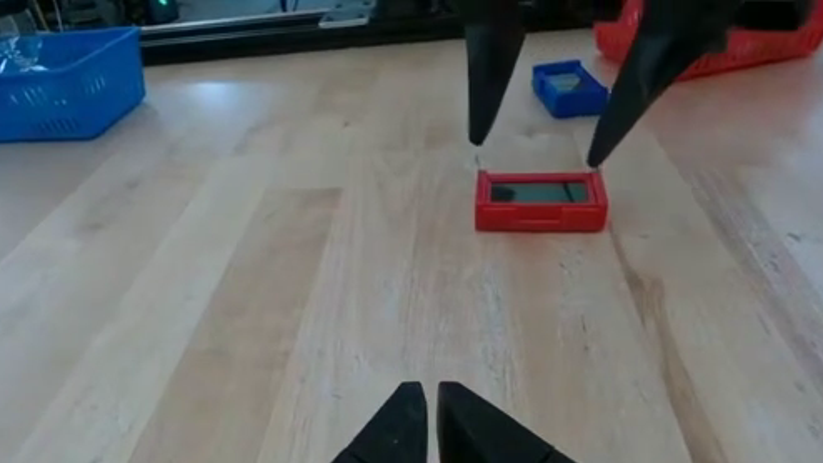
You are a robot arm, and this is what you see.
Quick check: fingertips to the block near (540,199), along the approach axis, how far?

17.2 centimetres

Is the block near (540,199) leftwards compared to the claw?

No

Which one, up or down in the camera frame, makes the tool point straight at the block near (540,199)?

Up

